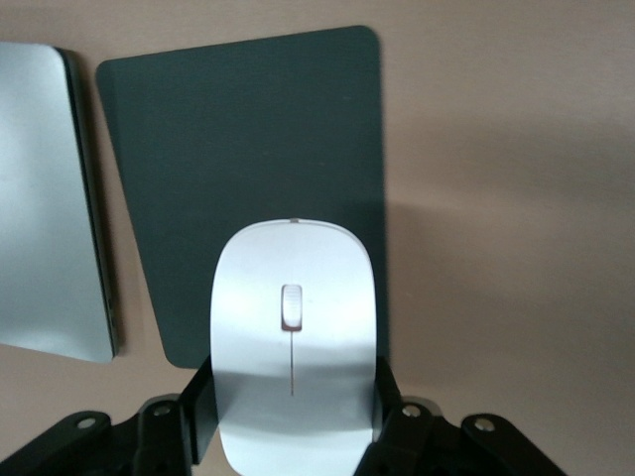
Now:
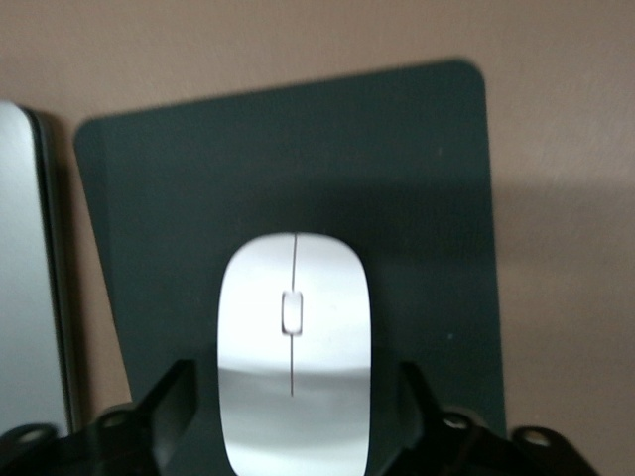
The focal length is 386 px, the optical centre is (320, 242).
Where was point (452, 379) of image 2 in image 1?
hidden
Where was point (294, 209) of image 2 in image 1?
[243, 133]
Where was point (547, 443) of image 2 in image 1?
on the gripper
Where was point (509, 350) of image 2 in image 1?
[393, 245]
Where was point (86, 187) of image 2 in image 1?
[104, 111]
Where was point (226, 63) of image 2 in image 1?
[195, 20]
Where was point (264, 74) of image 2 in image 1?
[221, 30]
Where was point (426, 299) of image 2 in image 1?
[335, 204]
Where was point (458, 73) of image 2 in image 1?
[361, 33]
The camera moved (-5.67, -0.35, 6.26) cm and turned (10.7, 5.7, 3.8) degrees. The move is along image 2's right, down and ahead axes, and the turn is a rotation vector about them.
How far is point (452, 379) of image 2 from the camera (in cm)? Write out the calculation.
Same point in image 1: hidden, so can't triangulate
Depth by eye ≈ 16.1 cm
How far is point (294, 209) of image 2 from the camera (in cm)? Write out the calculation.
Same point in image 1: (243, 133)
Lens distortion: small
Without the rotation = (243, 133) rotated by (-10.7, -5.7, -3.8) degrees = (201, 212)
Parallax in x = 201 - 294 = -93 px
Pixels from centre = 201 - 320 = -119 px
Depth = (focal length · move right - pixels from centre · move ahead) / parallax = (386 · (-5.67) - (-119) · 6.26) / (-93) = (-2188.62 - (-744.94)) / (-93) = -1443.68 / (-93) = 15.5 cm
